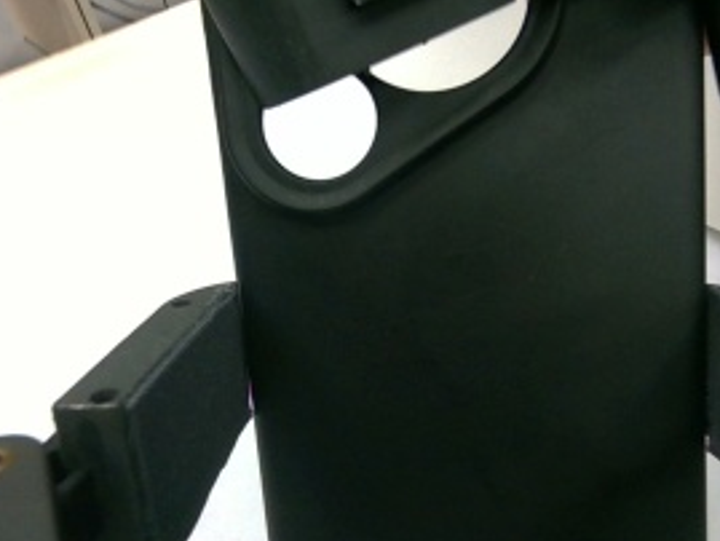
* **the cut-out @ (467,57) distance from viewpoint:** 29.1 cm
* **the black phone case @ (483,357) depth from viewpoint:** 8.6 cm
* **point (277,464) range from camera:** 9.5 cm
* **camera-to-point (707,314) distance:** 8.5 cm
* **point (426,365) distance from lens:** 8.8 cm
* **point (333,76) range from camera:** 8.1 cm
